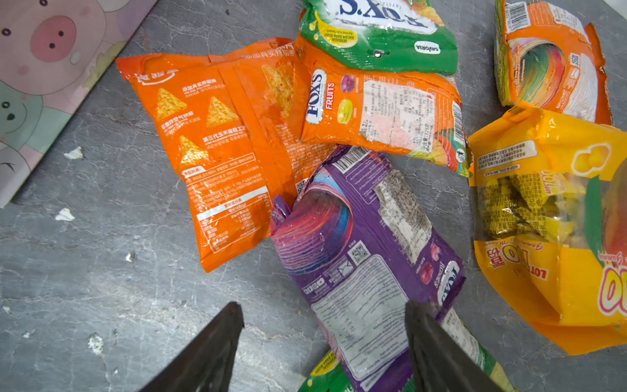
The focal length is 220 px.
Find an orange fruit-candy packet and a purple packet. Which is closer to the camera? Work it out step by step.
Orange fruit-candy packet: at (395, 113), depth ≈ 17.2 cm
Purple packet: at (364, 255), depth ≈ 14.6 cm
Compare the depths: 14.6 < 17.2
Closer to the camera: purple packet
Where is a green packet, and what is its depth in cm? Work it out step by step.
Pixel: (388, 36)
Edges: (300, 30), (454, 38)
Size in pixels = √((454 - 300)² + (38 - 30)²) = 154 px
Physical size ≈ 13.0 cm
Distance from the camera = focal length × physical size / size in pixels = 220 × 13.0 / 154 = 18.6 cm
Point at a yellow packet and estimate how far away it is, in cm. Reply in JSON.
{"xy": [549, 178], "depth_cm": 16.3}
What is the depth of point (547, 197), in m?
0.162
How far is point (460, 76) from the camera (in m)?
0.242
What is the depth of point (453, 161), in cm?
18.0
